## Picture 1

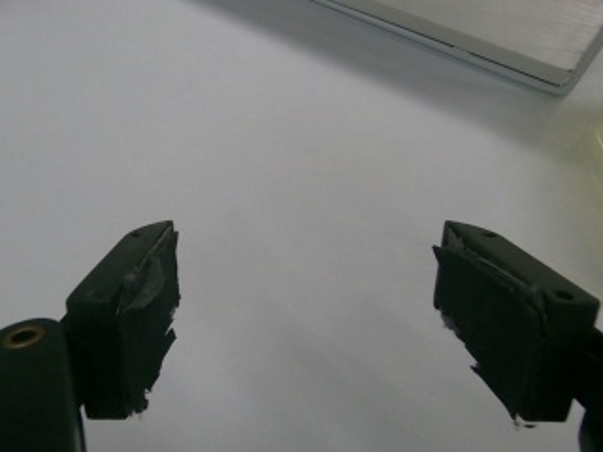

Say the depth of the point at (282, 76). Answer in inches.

approx. 9.6 inches

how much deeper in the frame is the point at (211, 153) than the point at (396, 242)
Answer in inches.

approx. 1.2 inches

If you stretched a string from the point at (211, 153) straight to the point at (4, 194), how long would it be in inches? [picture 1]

approx. 4.4 inches

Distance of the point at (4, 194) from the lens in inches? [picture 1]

approx. 8.0 inches

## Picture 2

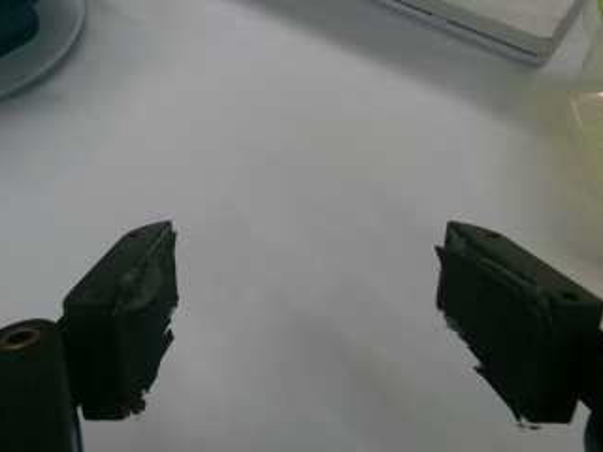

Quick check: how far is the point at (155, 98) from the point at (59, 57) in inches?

approx. 2.8 inches

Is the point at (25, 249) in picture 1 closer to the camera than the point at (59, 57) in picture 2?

yes

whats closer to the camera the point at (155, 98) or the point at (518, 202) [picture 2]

the point at (518, 202)

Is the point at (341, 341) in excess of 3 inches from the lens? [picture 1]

yes

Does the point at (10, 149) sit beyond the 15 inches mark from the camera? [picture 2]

no

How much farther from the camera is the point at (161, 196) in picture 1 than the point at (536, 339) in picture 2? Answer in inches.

5.2 inches

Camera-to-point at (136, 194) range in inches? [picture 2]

approx. 7.4 inches

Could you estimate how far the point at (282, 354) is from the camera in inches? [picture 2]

approx. 6.1 inches

